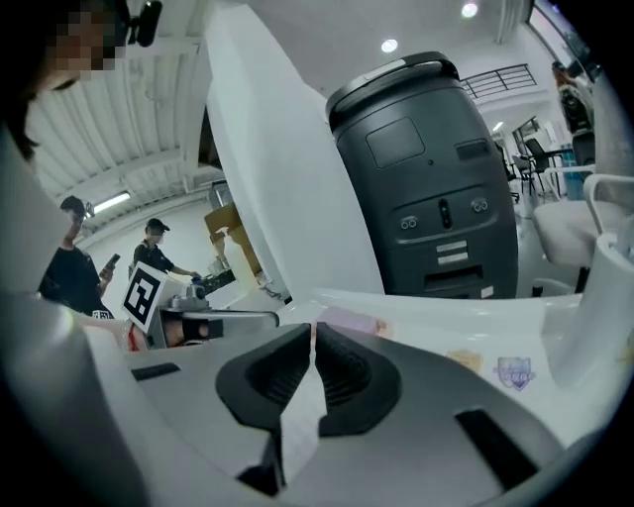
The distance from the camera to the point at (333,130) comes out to 19 inches.
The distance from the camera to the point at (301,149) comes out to 13 inches.
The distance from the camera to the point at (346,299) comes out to 11 inches.
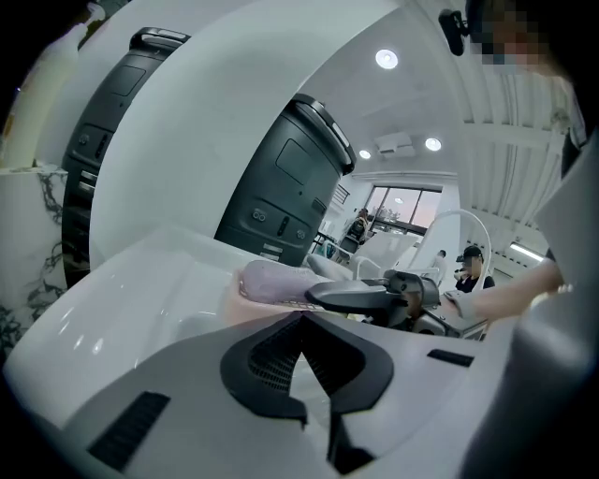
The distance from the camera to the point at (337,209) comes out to 266 inches.
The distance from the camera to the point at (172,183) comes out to 6 inches.
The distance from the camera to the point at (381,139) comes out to 171 inches.
